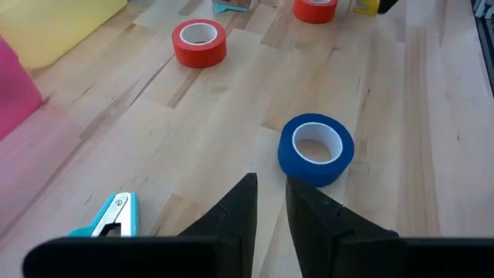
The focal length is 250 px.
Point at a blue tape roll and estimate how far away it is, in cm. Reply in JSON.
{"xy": [311, 127], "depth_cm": 22.2}
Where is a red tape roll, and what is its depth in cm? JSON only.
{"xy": [199, 34], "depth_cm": 30.4}
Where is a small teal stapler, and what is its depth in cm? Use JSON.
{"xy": [117, 216], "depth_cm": 18.2}
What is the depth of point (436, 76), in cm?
29.3
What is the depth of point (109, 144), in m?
0.23
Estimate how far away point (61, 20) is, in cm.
27.7
